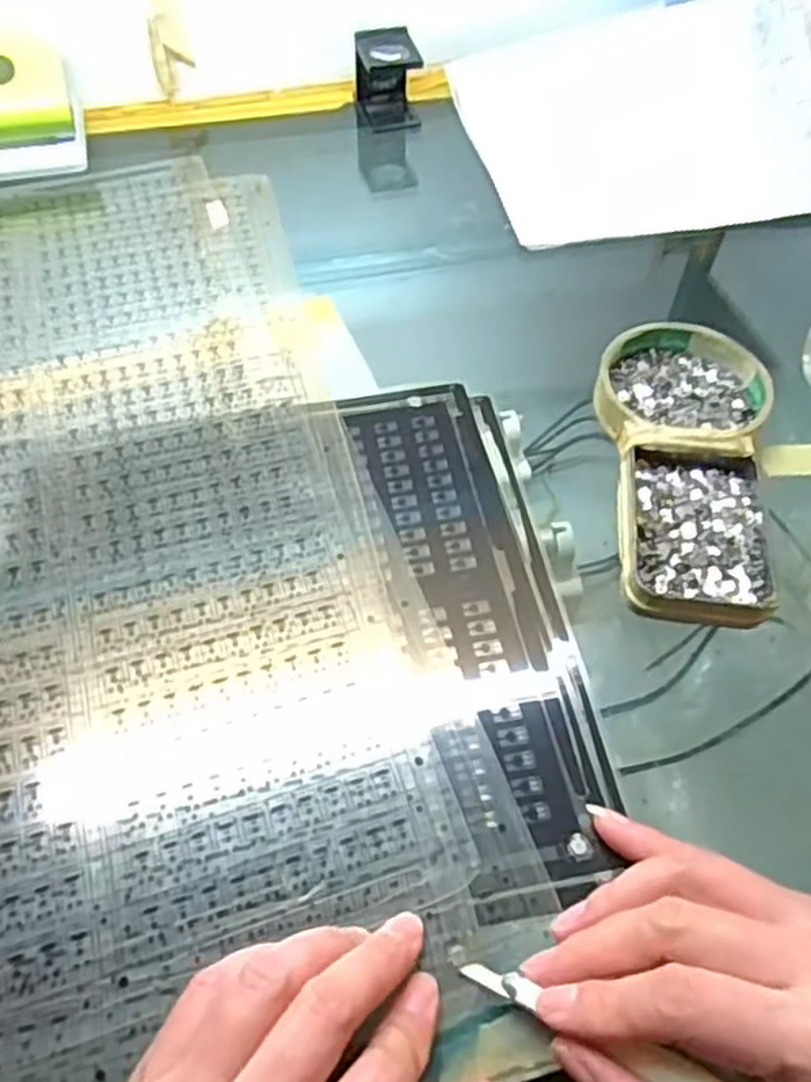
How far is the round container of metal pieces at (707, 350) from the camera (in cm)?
40.8
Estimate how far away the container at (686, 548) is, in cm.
36.0
